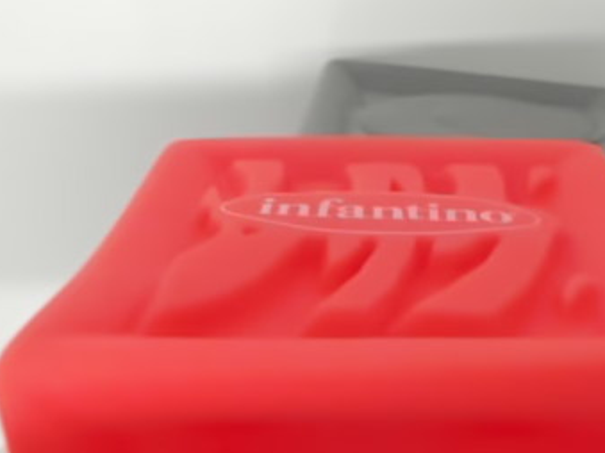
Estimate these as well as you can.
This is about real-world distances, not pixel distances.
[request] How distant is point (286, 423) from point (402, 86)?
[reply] approximately 102 mm
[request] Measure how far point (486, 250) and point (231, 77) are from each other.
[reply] approximately 93 mm
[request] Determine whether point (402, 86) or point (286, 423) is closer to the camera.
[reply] point (286, 423)
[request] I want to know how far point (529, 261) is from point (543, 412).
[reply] approximately 18 mm
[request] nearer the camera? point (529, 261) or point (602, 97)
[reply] point (529, 261)
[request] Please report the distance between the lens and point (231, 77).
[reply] approximately 167 mm
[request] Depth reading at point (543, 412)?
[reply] approximately 67 mm
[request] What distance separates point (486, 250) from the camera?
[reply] approximately 84 mm
